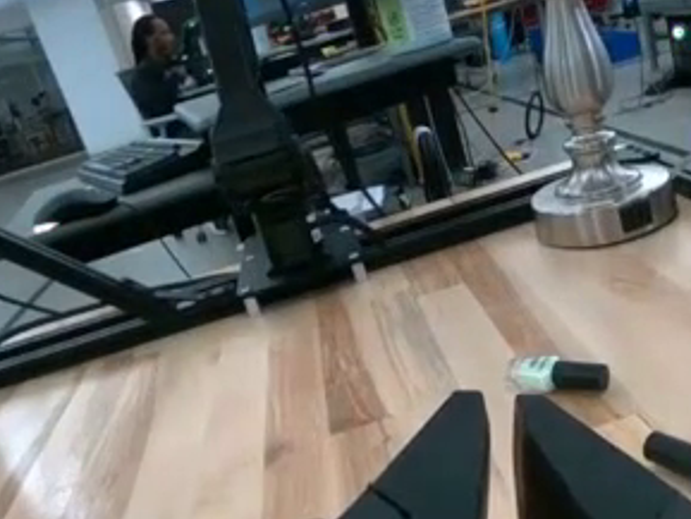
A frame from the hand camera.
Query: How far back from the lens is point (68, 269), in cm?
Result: The camera sees point (68, 269) at a depth of 75.7 cm.
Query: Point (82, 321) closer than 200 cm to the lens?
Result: Yes
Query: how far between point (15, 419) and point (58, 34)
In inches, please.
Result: The distance from point (15, 419) to point (58, 34) is 183.1 in.
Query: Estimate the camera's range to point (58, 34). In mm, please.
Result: The camera is separated from point (58, 34) by 4855 mm.
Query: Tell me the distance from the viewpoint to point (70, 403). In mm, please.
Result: Point (70, 403) has a depth from the camera of 678 mm.
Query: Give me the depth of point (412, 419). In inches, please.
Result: The z-distance from the camera to point (412, 419) is 18.8 in.
